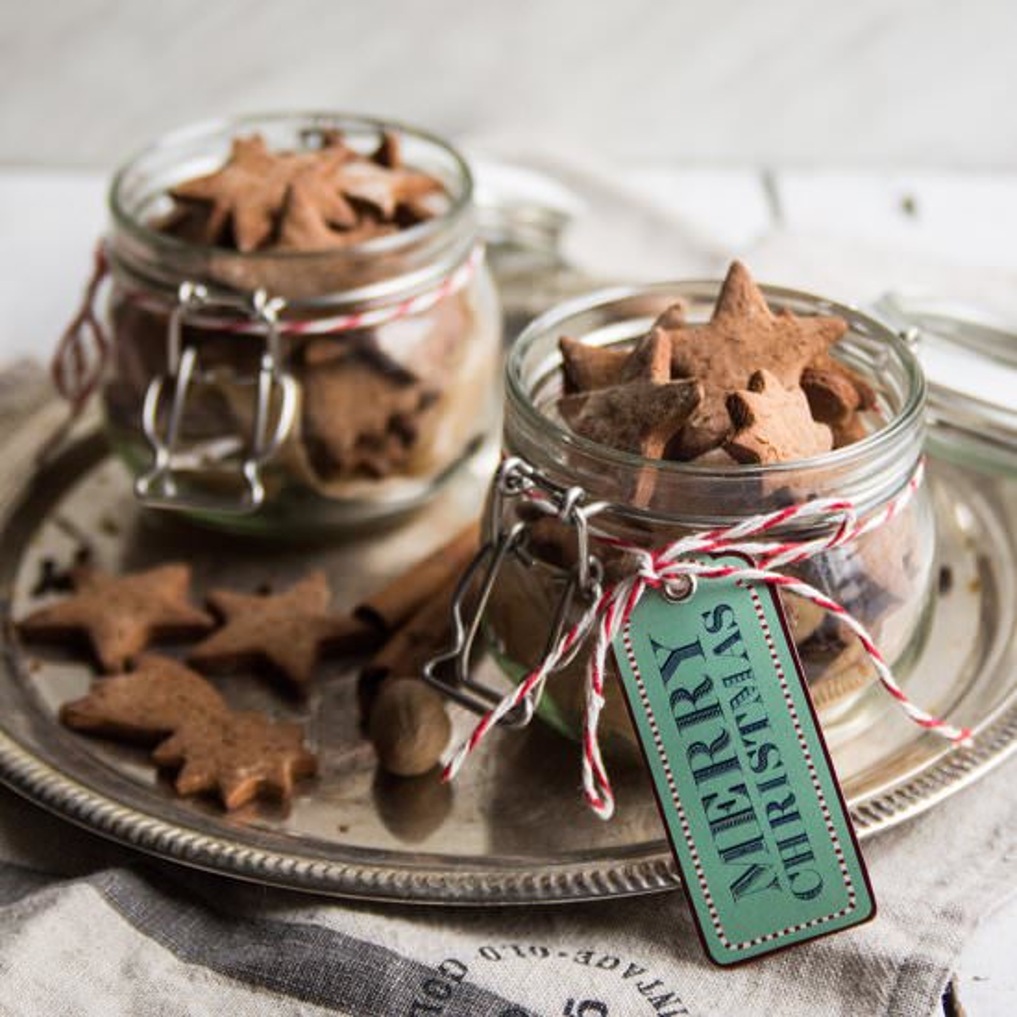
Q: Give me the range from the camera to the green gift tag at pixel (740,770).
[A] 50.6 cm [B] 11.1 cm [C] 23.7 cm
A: [A]
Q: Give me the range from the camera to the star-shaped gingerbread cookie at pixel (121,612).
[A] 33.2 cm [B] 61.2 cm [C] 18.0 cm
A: [B]
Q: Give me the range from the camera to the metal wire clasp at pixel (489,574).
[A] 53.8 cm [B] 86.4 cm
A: [A]
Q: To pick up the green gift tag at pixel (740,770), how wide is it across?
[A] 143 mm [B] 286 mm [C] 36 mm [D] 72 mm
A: [C]
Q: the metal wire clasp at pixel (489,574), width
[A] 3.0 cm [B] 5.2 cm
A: [A]
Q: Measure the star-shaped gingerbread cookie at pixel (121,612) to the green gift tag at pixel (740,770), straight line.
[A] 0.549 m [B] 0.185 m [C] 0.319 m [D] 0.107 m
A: [B]
